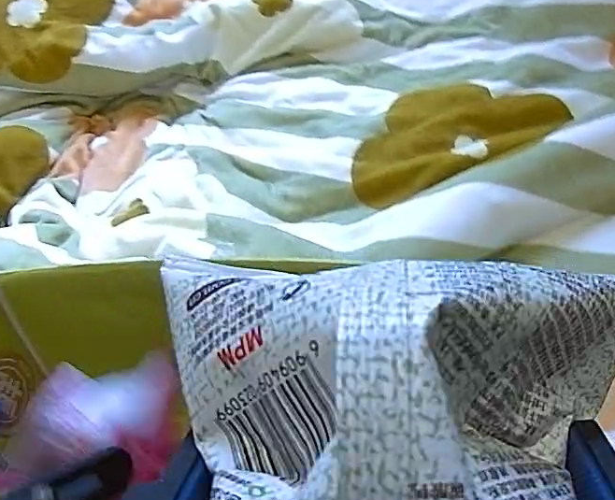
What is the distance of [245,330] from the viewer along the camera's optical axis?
0.329 ft

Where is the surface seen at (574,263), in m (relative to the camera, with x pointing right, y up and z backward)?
(0.277, -0.012, -0.552)

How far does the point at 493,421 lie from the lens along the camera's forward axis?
0.09 m

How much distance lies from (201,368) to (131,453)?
0.09 m

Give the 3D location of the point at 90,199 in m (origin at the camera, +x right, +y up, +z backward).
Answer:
(-0.316, 0.075, -0.787)

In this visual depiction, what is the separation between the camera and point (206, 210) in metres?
0.69

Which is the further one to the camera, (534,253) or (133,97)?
(133,97)

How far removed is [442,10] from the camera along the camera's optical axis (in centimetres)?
87.3

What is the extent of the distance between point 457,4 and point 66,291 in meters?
0.81

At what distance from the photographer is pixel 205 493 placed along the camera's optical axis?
93 millimetres

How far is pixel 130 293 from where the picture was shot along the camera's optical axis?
27.4 cm

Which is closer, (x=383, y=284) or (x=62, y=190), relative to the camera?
(x=383, y=284)

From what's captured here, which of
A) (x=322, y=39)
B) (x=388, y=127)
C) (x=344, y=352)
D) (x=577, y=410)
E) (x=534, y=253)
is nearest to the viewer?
(x=344, y=352)

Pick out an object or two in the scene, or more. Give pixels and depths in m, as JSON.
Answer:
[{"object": "green-striped floral duvet", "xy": [484, 168], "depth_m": 0.596}, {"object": "box", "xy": [64, 320], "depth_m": 0.290}, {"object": "puffy white bag", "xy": [391, 355], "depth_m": 0.080}]

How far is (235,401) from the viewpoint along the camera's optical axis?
9.8 cm

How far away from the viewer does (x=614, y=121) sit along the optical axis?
600 mm

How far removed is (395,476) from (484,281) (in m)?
0.04

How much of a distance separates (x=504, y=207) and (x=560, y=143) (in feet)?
0.36
